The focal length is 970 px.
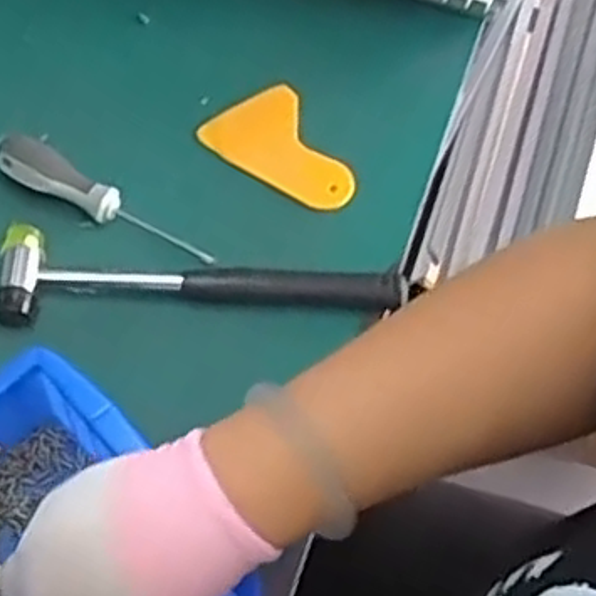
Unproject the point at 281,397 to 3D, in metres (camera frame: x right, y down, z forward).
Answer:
(-0.008, 0.044, 0.425)

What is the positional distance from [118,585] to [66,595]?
0.89 inches

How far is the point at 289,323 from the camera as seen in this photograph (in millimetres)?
595

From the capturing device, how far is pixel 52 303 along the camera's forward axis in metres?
0.579

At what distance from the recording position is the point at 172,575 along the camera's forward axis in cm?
40.0

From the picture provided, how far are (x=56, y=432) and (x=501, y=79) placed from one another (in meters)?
0.613

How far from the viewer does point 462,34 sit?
2.414 feet

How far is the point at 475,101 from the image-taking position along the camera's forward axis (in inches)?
38.09

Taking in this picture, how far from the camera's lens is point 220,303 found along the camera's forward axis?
0.590 meters

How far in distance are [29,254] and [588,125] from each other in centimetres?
59.9

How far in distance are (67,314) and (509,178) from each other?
536 mm

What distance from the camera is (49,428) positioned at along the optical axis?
1.772ft

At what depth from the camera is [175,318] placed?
0.586 m

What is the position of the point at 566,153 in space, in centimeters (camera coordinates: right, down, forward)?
(25.0, -13.2, 98.2)

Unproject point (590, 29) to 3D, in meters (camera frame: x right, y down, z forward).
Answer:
(0.259, -0.238, 0.955)

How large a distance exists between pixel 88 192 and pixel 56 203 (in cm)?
2.2

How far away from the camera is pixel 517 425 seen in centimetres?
42.0
